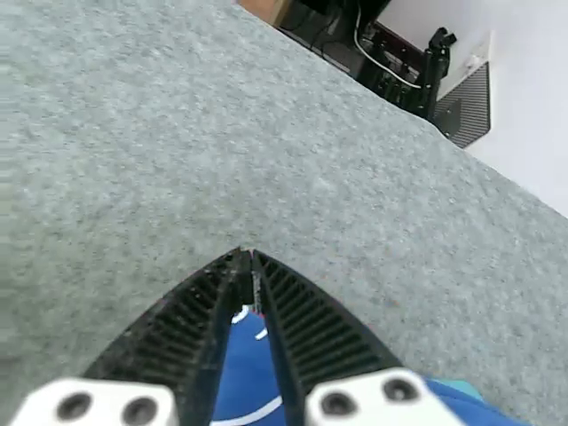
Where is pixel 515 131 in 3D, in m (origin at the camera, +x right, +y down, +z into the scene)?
(0.447, -0.145, 0.771)

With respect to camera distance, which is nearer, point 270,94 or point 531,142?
point 270,94

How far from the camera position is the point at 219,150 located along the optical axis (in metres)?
0.251

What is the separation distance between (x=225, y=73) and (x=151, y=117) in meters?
0.065

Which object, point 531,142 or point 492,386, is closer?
point 492,386

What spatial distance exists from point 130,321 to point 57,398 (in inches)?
4.97

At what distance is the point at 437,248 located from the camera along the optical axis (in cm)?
28.5

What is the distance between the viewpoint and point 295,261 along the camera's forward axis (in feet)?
0.783

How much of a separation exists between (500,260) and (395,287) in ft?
0.346

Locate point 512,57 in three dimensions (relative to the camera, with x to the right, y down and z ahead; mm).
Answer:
(499, -324, 868)

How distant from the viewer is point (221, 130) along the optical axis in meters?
0.257

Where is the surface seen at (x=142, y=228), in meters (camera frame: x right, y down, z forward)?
(-0.073, 0.011, 0.213)

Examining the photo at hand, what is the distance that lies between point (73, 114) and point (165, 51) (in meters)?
0.076

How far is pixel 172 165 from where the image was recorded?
0.768 ft

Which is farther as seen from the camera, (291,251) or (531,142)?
(531,142)

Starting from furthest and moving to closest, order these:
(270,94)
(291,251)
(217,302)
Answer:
(270,94)
(291,251)
(217,302)

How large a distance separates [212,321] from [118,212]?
0.131m

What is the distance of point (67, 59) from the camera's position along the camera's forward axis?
23.6 cm

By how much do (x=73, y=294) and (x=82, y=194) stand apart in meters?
0.051

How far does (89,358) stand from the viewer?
181 mm

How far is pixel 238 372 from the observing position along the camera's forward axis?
16.5cm

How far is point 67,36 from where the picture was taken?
0.796 feet

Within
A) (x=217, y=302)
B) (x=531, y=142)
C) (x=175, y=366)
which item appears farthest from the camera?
(x=531, y=142)
